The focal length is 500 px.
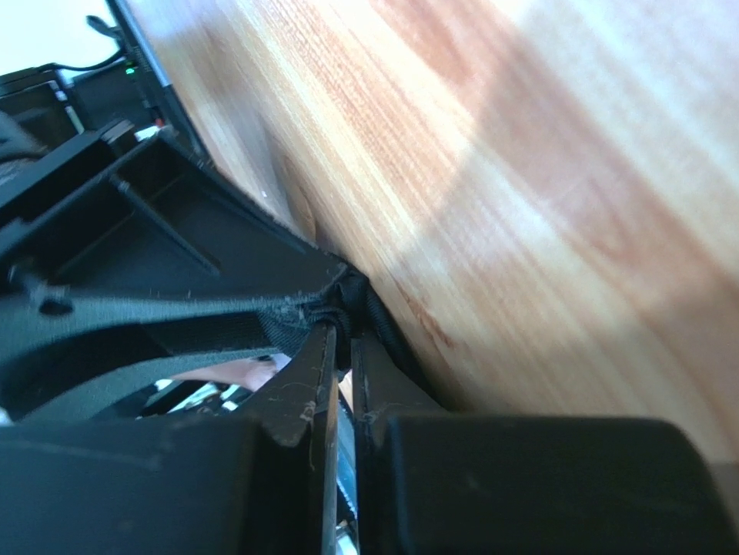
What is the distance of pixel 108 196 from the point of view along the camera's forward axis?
153mm

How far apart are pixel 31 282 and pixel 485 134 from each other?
135 millimetres

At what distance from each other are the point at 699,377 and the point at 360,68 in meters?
0.066

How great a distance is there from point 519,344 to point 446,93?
3.9 centimetres

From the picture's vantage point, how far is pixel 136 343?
0.166 m

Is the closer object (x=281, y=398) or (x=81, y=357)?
(x=281, y=398)

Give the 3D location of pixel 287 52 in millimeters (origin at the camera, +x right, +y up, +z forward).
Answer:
(-19, 51, 112)

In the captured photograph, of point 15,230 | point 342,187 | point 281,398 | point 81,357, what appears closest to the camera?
point 281,398

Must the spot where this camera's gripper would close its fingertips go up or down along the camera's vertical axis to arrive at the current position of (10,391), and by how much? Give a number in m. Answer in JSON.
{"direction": "down", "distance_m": 0.021}

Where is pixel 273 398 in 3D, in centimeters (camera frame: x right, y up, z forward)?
(-1.7, -2.1, 8.7)

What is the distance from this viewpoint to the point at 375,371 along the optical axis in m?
0.104

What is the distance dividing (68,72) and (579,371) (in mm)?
501

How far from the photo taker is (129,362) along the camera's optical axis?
0.164 m

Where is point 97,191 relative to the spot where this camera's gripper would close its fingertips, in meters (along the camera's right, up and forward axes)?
(-0.078, 0.043, 0.001)

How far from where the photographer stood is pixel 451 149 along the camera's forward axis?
0.070m

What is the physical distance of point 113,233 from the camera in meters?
0.157

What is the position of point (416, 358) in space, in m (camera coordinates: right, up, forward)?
(0.012, -0.021, 0.132)

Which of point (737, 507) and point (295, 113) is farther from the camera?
point (295, 113)

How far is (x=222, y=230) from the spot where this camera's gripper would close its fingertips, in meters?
0.051

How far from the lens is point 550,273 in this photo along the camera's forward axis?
0.063m

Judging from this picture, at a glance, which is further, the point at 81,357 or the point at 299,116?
the point at 81,357

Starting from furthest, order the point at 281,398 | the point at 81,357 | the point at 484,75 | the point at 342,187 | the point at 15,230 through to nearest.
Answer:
the point at 81,357
the point at 15,230
the point at 342,187
the point at 281,398
the point at 484,75

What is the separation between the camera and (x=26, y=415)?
0.158m

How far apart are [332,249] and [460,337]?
0.070 meters

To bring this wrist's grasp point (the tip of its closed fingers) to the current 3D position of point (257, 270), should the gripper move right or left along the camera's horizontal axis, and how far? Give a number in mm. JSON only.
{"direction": "left", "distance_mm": 27}

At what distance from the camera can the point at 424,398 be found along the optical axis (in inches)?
3.51

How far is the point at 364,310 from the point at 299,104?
5.9cm
